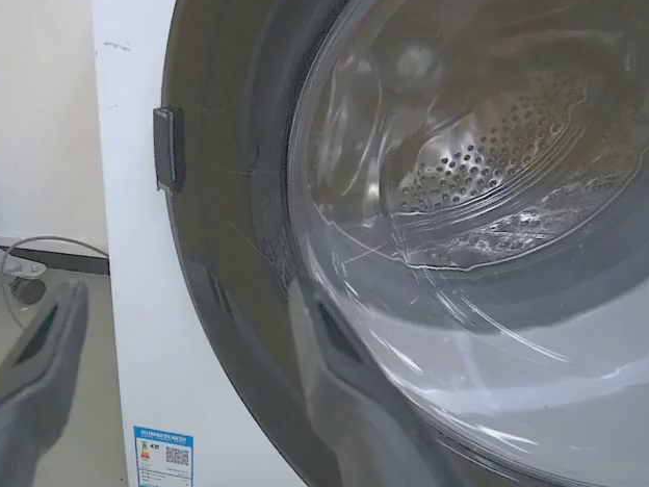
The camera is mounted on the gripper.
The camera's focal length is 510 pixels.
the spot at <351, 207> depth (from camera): 453 millimeters.
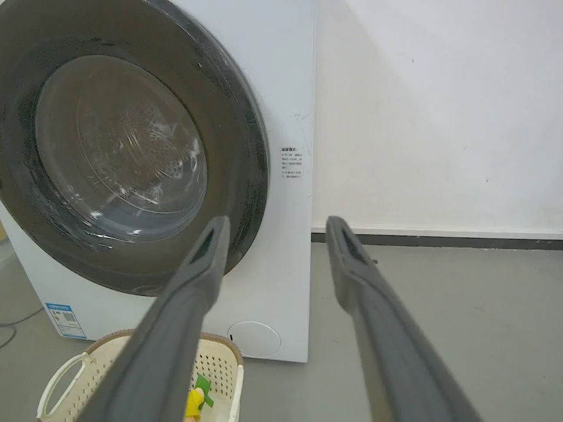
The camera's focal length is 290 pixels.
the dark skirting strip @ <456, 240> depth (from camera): 1013 millimeters.
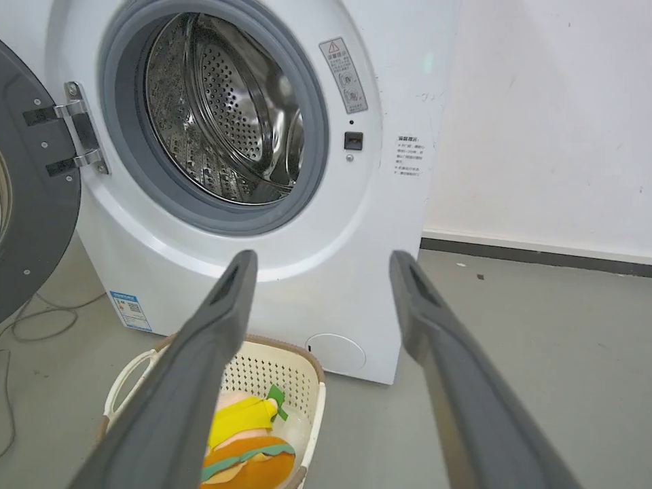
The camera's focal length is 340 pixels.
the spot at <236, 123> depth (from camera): 781 millimeters.
